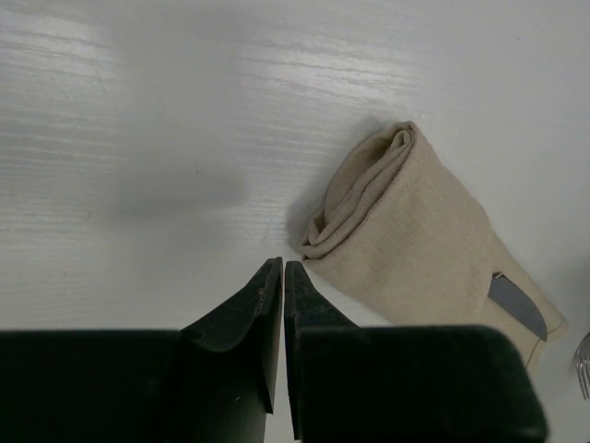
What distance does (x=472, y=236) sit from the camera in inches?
7.99

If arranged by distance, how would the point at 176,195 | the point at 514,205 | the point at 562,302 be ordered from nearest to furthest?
the point at 176,195
the point at 514,205
the point at 562,302

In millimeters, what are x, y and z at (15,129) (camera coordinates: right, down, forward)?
(-109, -38, 138)

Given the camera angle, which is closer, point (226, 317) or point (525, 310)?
point (226, 317)

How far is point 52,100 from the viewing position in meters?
0.138

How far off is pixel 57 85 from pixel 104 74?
0.018 metres

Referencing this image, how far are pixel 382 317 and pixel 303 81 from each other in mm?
163

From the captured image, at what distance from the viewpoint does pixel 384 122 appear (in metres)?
0.189

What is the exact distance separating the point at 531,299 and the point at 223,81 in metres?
0.258

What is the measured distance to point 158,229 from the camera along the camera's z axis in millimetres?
172

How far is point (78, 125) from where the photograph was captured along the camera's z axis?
0.145 meters

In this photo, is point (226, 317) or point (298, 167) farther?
point (298, 167)

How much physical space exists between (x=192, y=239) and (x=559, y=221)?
0.874 feet

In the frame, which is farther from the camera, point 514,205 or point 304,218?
point 514,205

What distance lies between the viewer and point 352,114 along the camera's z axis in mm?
182

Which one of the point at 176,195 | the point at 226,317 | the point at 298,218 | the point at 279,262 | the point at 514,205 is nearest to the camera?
the point at 226,317

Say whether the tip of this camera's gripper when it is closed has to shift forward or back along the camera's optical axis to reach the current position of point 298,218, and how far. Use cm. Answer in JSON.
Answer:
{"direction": "forward", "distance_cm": 4.5}

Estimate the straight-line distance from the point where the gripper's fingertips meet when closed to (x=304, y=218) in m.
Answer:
0.052

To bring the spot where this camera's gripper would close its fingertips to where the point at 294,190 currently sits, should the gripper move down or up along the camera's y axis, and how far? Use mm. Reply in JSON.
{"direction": "up", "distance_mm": 35}

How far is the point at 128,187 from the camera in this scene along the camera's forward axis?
0.525 ft

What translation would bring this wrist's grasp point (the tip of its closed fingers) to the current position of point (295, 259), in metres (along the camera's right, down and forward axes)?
(0.005, 0.003, 0.055)

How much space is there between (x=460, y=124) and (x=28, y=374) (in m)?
0.222

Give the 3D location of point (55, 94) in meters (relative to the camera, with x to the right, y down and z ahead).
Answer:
(-0.094, -0.051, 0.138)

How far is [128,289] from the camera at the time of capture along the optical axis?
0.179 metres

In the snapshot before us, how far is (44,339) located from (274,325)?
0.172 ft

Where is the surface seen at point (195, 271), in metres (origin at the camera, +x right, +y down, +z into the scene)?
(-0.053, 0.023, 0.187)

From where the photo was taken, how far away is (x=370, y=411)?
3.0 cm
